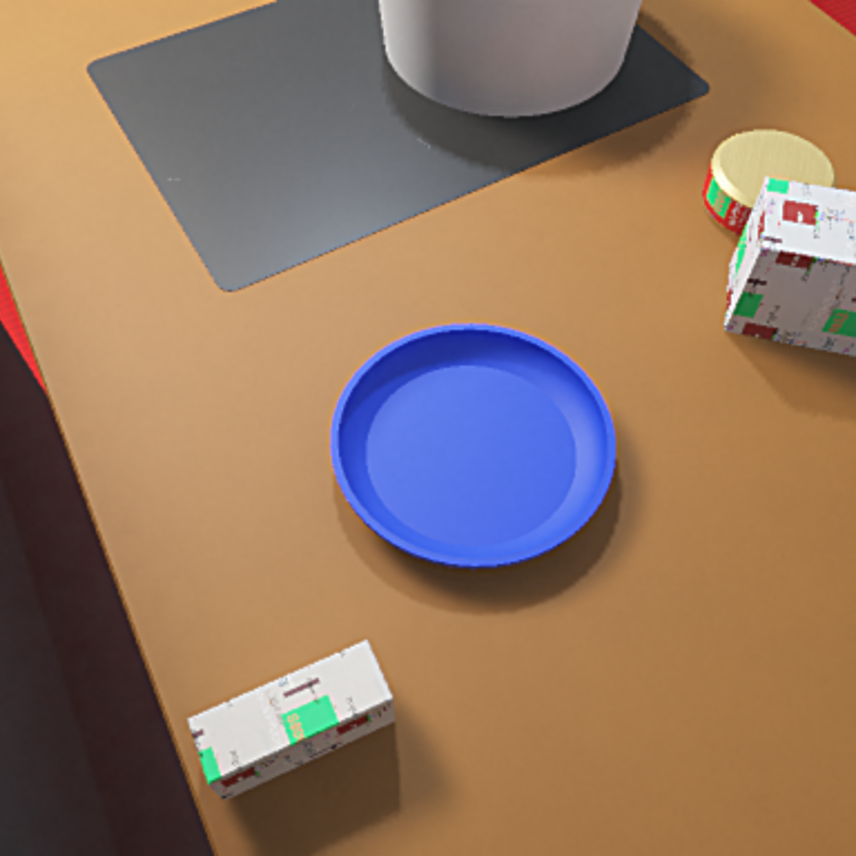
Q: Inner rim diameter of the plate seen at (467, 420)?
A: around 15.6 centimetres
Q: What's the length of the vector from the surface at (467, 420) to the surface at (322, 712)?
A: around 20.3 centimetres
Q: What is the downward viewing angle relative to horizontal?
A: around 57 degrees
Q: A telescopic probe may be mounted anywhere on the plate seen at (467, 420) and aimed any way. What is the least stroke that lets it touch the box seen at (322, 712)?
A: around 5.9 centimetres
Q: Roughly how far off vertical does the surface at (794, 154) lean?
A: around 90 degrees
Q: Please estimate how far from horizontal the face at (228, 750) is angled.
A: around 0 degrees
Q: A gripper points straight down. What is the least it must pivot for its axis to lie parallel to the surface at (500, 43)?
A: around 5 degrees
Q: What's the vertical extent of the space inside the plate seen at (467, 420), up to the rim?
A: around 1.8 centimetres
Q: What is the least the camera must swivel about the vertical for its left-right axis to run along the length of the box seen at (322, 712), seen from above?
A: around 25 degrees
